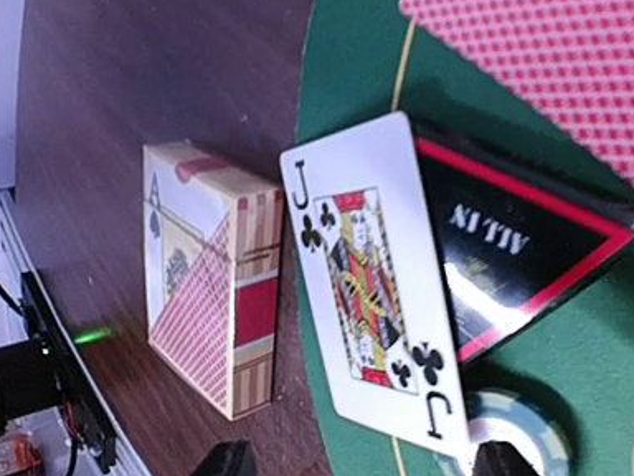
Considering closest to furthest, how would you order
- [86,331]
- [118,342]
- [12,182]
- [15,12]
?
[118,342]
[86,331]
[15,12]
[12,182]

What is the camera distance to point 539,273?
0.109 m

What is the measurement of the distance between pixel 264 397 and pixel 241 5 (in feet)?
0.478

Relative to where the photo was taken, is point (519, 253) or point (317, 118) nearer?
point (519, 253)

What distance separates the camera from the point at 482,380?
13.8 cm

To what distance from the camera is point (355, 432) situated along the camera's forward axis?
0.590 ft

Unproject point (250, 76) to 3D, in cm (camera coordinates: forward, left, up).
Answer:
(18.5, 2.3, 5.5)

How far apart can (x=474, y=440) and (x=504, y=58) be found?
94 millimetres

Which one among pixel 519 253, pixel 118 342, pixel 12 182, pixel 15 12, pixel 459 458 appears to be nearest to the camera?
pixel 519 253

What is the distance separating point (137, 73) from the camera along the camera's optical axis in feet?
0.815

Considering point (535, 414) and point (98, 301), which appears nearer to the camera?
point (535, 414)

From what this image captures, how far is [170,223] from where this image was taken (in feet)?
0.673

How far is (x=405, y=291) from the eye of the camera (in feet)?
0.450

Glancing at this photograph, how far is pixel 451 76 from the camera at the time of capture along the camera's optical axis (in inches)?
4.94

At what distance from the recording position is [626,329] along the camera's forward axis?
0.106 m

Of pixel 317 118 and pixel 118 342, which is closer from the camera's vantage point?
pixel 317 118

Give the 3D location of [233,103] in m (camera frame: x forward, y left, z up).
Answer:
(0.195, 0.030, 0.048)

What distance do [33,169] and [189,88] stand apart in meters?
0.279

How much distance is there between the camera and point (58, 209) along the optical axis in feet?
1.262

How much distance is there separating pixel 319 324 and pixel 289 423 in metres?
0.058

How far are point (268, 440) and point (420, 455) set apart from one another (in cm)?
8.8

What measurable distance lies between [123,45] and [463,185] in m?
0.206

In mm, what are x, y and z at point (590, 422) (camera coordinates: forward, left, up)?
(116, -63, -45)
